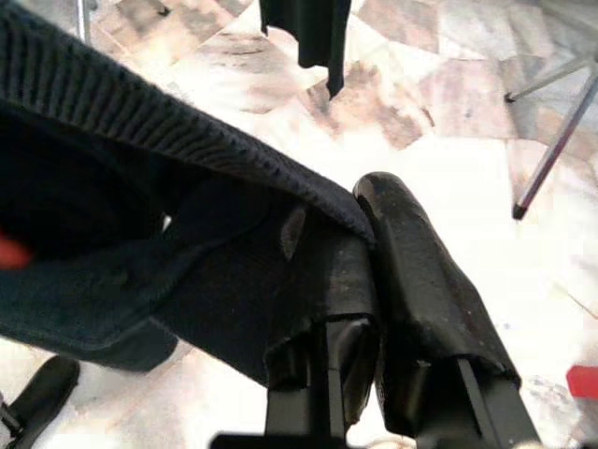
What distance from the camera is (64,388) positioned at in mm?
643

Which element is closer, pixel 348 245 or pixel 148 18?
pixel 348 245

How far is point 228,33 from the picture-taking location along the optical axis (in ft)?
3.731

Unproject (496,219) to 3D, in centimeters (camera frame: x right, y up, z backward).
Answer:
(46.9, 0.0, -91.5)

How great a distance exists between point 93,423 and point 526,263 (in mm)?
934

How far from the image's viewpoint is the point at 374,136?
99.6cm

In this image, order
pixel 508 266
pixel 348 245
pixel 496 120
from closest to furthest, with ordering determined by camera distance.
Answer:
1. pixel 348 245
2. pixel 508 266
3. pixel 496 120

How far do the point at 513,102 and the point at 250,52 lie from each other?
0.782 m

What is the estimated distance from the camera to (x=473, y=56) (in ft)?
3.902

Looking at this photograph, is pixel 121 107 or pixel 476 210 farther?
pixel 476 210

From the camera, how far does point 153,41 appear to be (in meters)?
1.090

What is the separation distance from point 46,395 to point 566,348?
38.96 inches

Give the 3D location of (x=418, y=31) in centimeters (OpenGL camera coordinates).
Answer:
(37.4, 60.8, -122.3)

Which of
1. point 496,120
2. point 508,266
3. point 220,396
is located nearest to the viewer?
point 220,396

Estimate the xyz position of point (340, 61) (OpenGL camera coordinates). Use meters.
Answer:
(0.085, 0.353, -0.847)

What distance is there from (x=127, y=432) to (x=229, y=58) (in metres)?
0.941

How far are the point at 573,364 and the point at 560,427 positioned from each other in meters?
0.131

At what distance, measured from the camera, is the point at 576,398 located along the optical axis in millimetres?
750

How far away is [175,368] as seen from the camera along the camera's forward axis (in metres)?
0.694

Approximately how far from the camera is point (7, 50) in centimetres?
6.6

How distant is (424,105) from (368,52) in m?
0.248

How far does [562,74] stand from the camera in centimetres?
88.8

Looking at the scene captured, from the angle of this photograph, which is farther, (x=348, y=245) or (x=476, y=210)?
(x=476, y=210)
